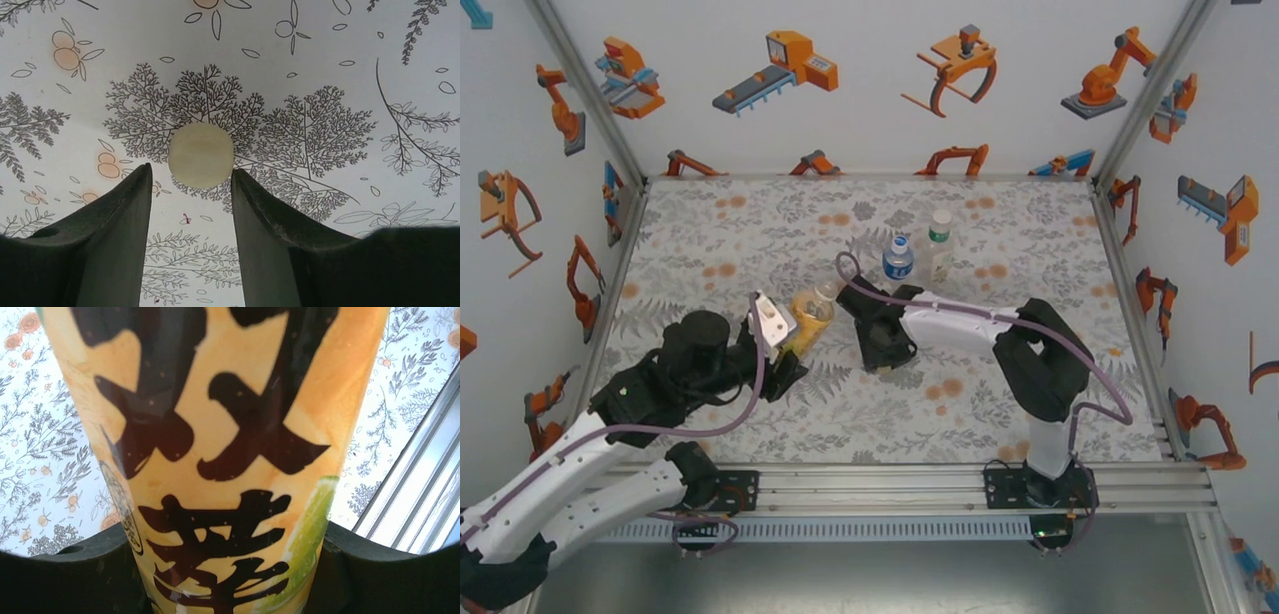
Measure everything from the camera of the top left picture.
[INFO] width of the cap at (202, 156): 29 mm.
[INFO] range the cap at (202, 156) to the mat at (343, 23): 75 mm.
